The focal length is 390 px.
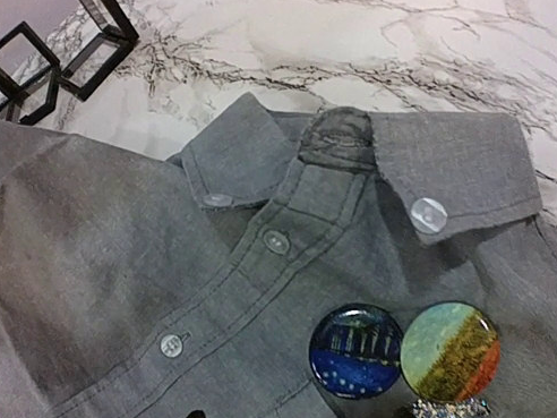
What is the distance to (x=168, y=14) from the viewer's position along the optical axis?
1.116ft

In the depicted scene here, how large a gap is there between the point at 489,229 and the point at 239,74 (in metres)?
0.20

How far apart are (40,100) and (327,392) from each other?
0.39 metres

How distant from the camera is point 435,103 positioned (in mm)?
210

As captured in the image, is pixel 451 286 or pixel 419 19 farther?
pixel 419 19

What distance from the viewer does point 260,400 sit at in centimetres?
16.4

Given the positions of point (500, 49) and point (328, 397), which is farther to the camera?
point (500, 49)

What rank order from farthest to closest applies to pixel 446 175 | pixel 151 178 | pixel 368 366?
pixel 151 178
pixel 368 366
pixel 446 175

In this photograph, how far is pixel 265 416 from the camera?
0.524ft

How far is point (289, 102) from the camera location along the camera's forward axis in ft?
0.79

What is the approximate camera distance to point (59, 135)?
204 millimetres

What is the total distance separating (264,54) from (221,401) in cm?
22.8

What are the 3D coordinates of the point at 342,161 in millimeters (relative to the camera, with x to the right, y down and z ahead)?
(24, -18, 142)

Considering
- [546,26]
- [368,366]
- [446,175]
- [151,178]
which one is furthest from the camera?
[546,26]

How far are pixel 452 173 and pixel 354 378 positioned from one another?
0.10 meters

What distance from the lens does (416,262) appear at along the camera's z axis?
147mm

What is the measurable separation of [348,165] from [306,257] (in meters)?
0.04

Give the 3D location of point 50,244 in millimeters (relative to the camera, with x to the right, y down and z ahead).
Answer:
(-126, 18, 188)

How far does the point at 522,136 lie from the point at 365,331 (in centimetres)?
11.2

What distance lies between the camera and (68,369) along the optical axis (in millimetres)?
182

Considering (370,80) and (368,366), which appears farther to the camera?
(370,80)

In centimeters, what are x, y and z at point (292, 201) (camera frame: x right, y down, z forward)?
(0.5, -0.3, 14.0)

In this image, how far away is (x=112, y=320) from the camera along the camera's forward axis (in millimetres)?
192
